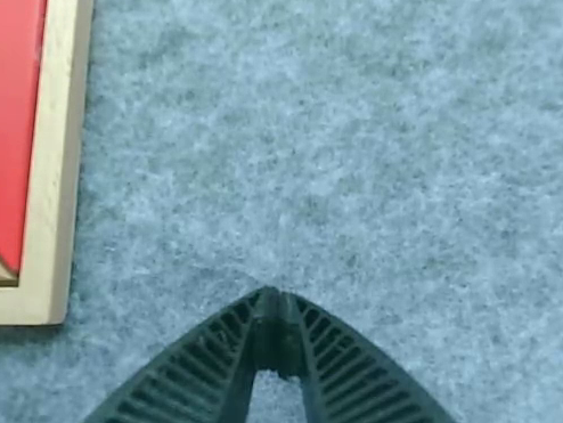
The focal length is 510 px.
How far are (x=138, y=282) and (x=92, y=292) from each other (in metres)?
0.013

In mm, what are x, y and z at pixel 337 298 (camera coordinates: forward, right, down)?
(139, 15, 24)

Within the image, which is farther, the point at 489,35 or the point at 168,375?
the point at 489,35

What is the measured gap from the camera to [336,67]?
15.0 centimetres

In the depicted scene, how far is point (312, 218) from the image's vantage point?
144mm

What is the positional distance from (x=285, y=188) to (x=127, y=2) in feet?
0.256

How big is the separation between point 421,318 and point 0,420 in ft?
0.386

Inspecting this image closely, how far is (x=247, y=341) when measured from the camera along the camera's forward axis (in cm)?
10.9

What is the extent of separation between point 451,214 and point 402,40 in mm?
53

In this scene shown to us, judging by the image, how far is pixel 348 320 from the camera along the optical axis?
138 mm

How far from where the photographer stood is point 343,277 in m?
0.140

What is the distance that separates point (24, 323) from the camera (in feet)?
0.460

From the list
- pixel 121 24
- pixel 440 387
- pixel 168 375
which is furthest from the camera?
pixel 121 24

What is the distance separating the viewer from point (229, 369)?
3.87 inches

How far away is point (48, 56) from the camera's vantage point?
152 mm

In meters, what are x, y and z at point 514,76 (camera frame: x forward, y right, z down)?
(0.142, 0.066, -0.038)

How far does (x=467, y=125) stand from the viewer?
142 millimetres

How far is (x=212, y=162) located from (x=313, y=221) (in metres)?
0.034

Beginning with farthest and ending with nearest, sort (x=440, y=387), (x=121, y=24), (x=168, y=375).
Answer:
(x=121, y=24), (x=440, y=387), (x=168, y=375)

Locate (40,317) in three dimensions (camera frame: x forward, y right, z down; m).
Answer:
(0.140, -0.063, 0.028)

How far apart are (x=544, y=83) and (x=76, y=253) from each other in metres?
0.141

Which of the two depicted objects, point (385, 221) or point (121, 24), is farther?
point (121, 24)

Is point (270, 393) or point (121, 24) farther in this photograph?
point (121, 24)
